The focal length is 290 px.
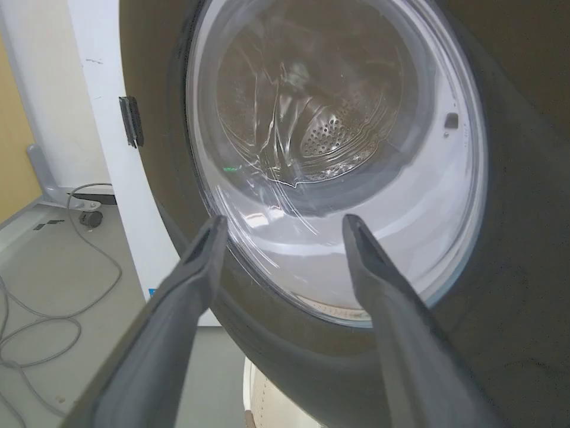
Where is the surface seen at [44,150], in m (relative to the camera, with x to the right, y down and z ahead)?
(-0.797, -0.211, 0.938)

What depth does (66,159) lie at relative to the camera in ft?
3.159

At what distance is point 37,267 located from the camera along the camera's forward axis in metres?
0.800

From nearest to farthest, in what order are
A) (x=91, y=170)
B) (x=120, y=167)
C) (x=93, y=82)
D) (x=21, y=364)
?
1. (x=93, y=82)
2. (x=120, y=167)
3. (x=21, y=364)
4. (x=91, y=170)

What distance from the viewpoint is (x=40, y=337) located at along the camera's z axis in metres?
0.621

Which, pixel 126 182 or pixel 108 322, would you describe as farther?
pixel 108 322

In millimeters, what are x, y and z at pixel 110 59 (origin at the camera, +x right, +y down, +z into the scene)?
(-215, -189, 346)

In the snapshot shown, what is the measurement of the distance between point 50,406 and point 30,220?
27.19 inches

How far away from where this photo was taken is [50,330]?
0.638 metres

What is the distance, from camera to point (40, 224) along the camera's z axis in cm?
96.8

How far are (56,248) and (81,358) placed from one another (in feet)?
1.444

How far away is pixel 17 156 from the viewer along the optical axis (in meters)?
0.844

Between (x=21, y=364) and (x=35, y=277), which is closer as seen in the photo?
(x=21, y=364)

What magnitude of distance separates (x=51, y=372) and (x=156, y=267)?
0.310m

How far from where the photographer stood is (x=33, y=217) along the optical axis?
0.956 metres

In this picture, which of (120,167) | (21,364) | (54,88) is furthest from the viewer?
(54,88)

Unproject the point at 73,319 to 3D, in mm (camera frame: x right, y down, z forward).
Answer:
(-490, 244, 665)

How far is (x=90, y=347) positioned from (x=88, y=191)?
2.042ft

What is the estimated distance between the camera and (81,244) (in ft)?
2.917

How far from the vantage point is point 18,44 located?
764mm

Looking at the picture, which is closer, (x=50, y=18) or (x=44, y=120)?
(x=50, y=18)

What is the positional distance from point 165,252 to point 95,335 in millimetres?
308

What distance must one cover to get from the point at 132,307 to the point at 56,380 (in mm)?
193
